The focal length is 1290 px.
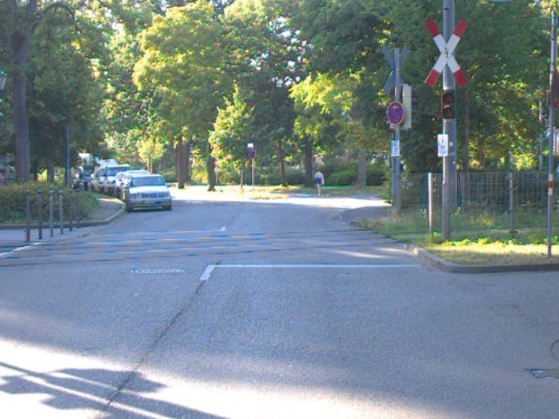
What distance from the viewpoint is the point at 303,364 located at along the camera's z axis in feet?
34.6

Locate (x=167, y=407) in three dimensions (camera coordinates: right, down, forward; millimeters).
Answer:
(-746, 1269, 8794)

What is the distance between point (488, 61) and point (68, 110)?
23.0 meters

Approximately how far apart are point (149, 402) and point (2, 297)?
302 inches

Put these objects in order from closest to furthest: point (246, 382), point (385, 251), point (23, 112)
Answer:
point (246, 382) → point (385, 251) → point (23, 112)

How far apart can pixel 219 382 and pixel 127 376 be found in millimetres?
789

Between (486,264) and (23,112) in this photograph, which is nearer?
(486,264)

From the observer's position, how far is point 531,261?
18984mm

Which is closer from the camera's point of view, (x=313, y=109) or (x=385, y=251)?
(x=385, y=251)

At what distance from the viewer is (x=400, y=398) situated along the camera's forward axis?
29.1 feet

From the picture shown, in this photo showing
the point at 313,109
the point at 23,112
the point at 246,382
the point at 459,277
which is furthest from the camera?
the point at 313,109

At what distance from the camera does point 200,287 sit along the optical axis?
1708 cm

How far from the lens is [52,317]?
14.2 metres

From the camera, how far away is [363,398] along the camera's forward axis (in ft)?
29.6

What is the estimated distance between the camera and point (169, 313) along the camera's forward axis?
14243mm

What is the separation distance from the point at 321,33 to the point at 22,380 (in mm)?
34406

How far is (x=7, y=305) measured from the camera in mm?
15268

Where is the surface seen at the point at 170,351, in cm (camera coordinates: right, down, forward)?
(-96, 119, 1154)

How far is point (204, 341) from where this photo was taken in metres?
12.2

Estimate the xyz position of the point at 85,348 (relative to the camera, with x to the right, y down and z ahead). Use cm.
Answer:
(-174, 118, 1177)

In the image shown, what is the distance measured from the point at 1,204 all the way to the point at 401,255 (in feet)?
54.8

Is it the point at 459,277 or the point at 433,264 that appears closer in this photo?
the point at 459,277

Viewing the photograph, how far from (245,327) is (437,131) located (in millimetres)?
28404
